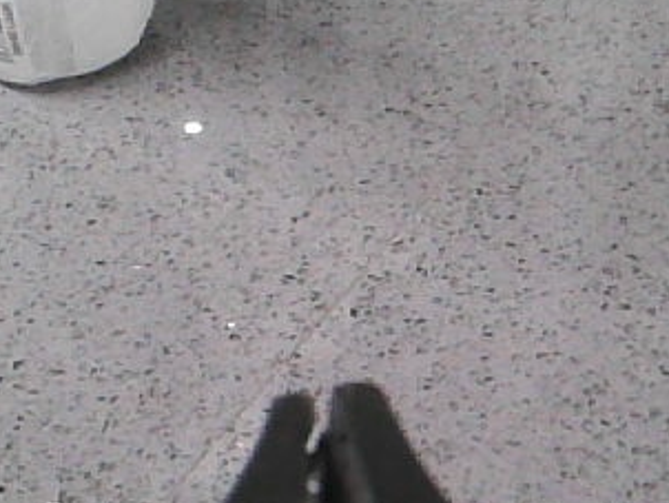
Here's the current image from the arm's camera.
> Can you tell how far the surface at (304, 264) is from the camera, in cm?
Estimated at 30.5 cm.
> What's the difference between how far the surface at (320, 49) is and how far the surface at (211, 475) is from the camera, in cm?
Close to 10.9 cm.
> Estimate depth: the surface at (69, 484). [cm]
It's 26.2 cm away.
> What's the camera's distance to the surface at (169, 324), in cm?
Estimated at 29.2 cm.
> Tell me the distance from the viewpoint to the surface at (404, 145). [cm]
Looks like 33.5 cm.
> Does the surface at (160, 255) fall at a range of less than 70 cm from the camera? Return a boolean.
true
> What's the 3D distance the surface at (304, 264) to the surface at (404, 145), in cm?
My estimate is 5.6 cm.
